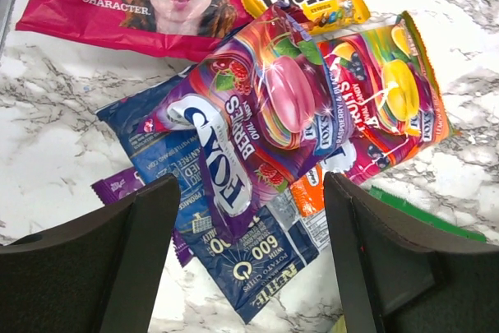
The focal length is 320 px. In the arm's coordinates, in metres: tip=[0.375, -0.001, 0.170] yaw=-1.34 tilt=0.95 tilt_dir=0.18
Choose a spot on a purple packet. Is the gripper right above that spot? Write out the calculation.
Purple packet: at (239, 145)
Going straight down, the gripper lands at: (247, 174)
Gap right in the picture ≈ -0.005 m
Gap up in the picture ≈ 0.020 m
Picture right, in the arm's axes = (cos(yaw), sin(yaw)) = (cos(-1.34), sin(-1.34)) = (0.229, -0.973)
Picture up, in the arm's axes = (-sin(yaw), cos(yaw)) = (0.973, 0.229)
Move = gap right * picture right + gap up * picture up = -0.005 * (0.229, -0.973) + 0.020 * (0.973, 0.229) = (0.018, 0.009) m
New position = tip + move = (0.375, -0.001) + (0.018, 0.009) = (0.393, 0.008) m
Length of the move = sqrt(0.018^2 + 0.009^2) = 0.02012 m
Lined up (within 0.02 m)? 0.02012 >= 0.02, so no
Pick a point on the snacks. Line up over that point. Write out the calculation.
Snacks: at (271, 111)
Going straight down, the gripper lands at: (247, 174)
Gap right in the picture ≈ 0.016 m
Gap up in the picture ≈ 0.041 m
Picture right, in the arm's axes = (cos(yaw), sin(yaw)) = (cos(-1.34), sin(-1.34)) = (0.229, -0.973)
Picture up, in the arm's axes = (-sin(yaw), cos(yaw)) = (0.973, 0.229)
Move = gap right * picture right + gap up * picture up = 0.016 * (0.229, -0.973) + 0.041 * (0.973, 0.229) = (0.044, -0.006) m
New position = tip + move = (0.375, -0.001) + (0.044, -0.006) = (0.419, -0.007) m
Length of the move = sqrt(0.044^2 + (-0.006)^2) = 0.044 m
Lined up already (within 0.02 m)? 0.044 >= 0.02, so no
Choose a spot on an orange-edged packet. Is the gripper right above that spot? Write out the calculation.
Orange-edged packet: at (386, 95)
Going straight down, the gripper lands at: (247, 174)
Gap right in the picture ≈ 0.119 m
Gap up in the picture ≈ 0.065 m
Picture right, in the arm's axes = (cos(yaw), sin(yaw)) = (cos(-1.34), sin(-1.34)) = (0.229, -0.973)
Picture up, in the arm's axes = (-sin(yaw), cos(yaw)) = (0.973, 0.229)
Move = gap right * picture right + gap up * picture up = 0.119 * (0.229, -0.973) + 0.065 * (0.973, 0.229) = (0.090, -0.101) m
New position = tip + move = (0.375, -0.001) + (0.090, -0.101) = (0.465, -0.102) m
Length of the move = sqrt(0.090^2 + (-0.101)^2) = 0.135 m
Lined up (within 0.02 m)? 0.135 >= 0.02, so no
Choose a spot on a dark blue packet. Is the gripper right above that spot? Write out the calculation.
Dark blue packet: at (256, 268)
Going straight down, the gripper lands at: (247, 174)
Gap right in the picture ≈ 0.007 m
Gap up in the picture ≈ -0.075 m
Picture right, in the arm's axes = (cos(yaw), sin(yaw)) = (cos(-1.34), sin(-1.34)) = (0.229, -0.973)
Picture up, in the arm's axes = (-sin(yaw), cos(yaw)) = (0.973, 0.229)
Move = gap right * picture right + gap up * picture up = 0.007 * (0.229, -0.973) + (-0.075) * (0.973, 0.229) = (-0.071, -0.024) m
New position = tip + move = (0.375, -0.001) + (-0.071, -0.024) = (0.304, -0.025) m
Length of the move = sqrt((-0.071)^2 + (-0.024)^2) = 0.075 m
Lined up (within 0.02 m)? 0.075 >= 0.02, so no
